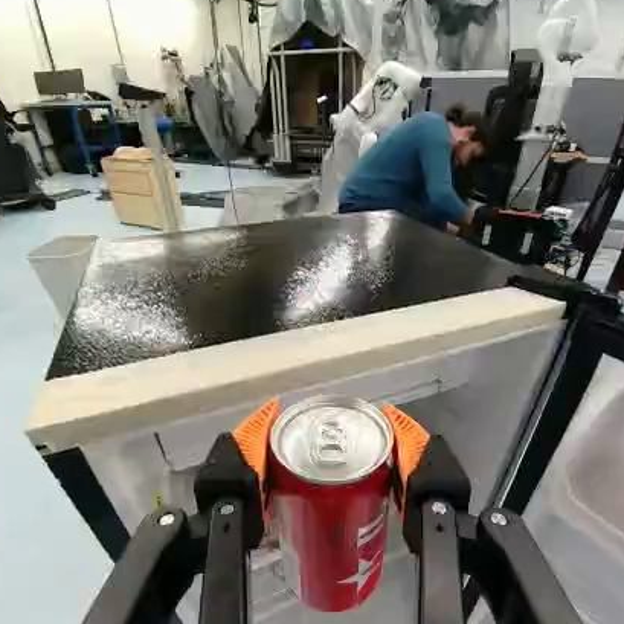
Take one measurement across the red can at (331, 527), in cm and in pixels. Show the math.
True span ≈ 10.8 cm
Edges: (331, 397), (331, 611)
Span in the image = 611 - 397 = 214 px
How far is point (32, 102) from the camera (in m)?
4.947
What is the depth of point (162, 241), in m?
0.476
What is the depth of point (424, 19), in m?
2.865
